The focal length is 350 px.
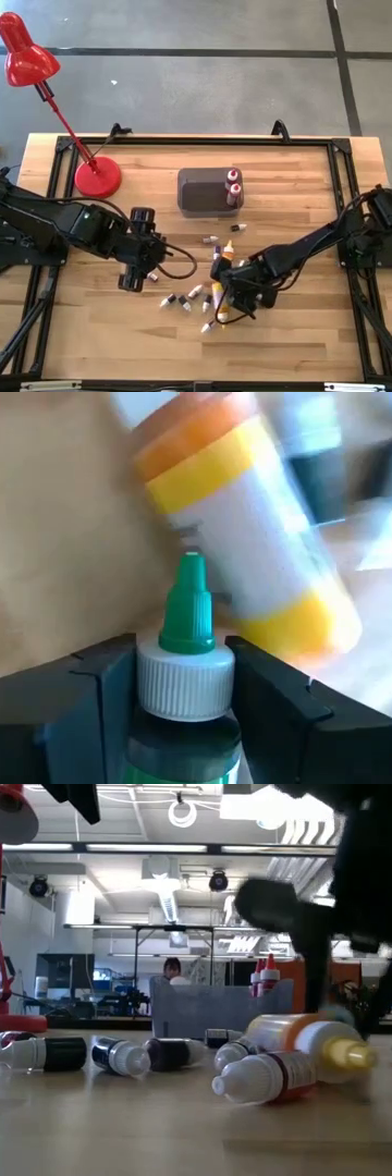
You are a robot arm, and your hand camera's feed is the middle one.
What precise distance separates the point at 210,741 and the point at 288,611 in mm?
40

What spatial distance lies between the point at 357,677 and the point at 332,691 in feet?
0.374

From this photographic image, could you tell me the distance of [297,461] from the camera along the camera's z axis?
0.128 metres

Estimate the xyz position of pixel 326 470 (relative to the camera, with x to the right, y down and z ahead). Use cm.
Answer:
(4.7, -4.3, 13.6)

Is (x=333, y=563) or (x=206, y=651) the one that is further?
(x=333, y=563)

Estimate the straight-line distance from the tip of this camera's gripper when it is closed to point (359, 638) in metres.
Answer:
0.101

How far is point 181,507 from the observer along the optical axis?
3.77 inches

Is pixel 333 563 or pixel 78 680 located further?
pixel 333 563

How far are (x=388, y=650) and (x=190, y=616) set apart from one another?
134mm

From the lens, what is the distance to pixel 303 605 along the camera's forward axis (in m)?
0.101

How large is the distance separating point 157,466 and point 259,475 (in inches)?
1.05

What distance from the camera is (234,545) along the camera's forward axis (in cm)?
9.7

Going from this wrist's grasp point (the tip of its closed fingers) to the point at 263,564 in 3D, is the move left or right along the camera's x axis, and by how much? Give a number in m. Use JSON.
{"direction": "right", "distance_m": 0.021}

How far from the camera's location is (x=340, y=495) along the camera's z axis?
0.148m

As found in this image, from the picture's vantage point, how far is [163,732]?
0.283ft

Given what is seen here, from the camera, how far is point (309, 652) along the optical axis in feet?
0.340

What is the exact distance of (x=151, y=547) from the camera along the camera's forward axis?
0.124 meters

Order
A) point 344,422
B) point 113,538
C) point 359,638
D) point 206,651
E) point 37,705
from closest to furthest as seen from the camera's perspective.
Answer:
point 37,705
point 206,651
point 113,538
point 344,422
point 359,638

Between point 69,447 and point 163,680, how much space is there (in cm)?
7.9

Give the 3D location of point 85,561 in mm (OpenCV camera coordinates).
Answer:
(-37, -9, 114)

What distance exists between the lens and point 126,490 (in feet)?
0.386

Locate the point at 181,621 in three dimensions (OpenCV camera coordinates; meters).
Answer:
(-0.004, 0.008, 0.090)

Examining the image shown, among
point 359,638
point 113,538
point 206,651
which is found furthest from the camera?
point 359,638

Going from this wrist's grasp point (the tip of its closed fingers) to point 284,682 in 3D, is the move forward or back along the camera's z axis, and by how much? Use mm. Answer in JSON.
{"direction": "back", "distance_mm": 34}

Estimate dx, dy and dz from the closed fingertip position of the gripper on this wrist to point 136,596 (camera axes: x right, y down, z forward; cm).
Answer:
(-1.8, -1.5, 1.3)

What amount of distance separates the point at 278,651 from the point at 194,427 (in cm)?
6.5

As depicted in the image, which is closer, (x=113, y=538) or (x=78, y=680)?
(x=78, y=680)
